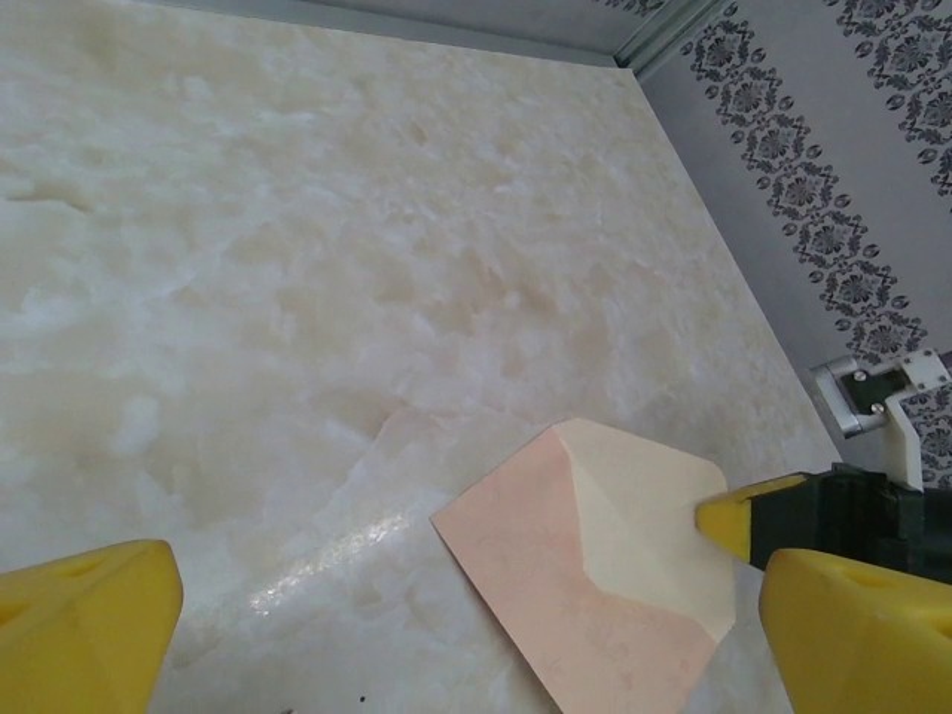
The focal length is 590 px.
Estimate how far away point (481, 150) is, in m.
0.43
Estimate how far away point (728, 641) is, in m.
0.40
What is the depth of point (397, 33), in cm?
44.7
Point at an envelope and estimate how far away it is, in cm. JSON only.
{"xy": [576, 542], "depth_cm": 34.7}
